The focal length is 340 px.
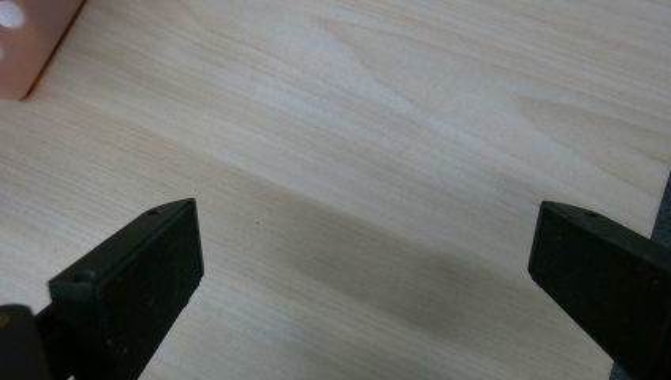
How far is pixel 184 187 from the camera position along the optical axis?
0.14m

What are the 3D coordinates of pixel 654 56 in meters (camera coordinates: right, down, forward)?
(0.126, -0.053, 0.135)

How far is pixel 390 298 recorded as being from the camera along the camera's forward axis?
128 mm

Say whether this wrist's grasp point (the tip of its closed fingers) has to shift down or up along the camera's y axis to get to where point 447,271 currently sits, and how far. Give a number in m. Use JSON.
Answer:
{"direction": "down", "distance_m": 0.022}

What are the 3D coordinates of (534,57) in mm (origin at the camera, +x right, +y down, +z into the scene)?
(81, -54, 138)

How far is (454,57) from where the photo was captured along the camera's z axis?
139mm

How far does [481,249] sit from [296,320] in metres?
0.07

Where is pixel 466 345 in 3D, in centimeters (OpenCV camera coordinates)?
(4.8, 5.6, 12.4)

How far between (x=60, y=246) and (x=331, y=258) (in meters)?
0.11

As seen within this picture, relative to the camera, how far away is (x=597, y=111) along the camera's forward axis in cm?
13.3

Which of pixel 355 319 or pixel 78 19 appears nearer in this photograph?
pixel 355 319

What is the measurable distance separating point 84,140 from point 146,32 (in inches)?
2.11

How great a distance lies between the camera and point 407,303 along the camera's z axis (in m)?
0.13

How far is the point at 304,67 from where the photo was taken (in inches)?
5.61

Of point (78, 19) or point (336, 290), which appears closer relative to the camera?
point (336, 290)

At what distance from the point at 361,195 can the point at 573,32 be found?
0.358 feet

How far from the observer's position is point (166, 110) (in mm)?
144

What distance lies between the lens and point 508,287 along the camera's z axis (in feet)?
0.41

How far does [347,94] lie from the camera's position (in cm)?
14.0

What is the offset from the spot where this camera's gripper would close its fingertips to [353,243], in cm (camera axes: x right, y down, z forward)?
(-0.1, 1.2, 2.0)

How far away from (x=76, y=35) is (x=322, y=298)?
0.16m

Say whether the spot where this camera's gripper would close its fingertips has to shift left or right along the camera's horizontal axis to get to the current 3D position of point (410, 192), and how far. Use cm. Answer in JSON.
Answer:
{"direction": "right", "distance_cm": 2.1}

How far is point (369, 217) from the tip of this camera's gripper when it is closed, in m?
0.02

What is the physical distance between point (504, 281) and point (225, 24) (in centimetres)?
15.4
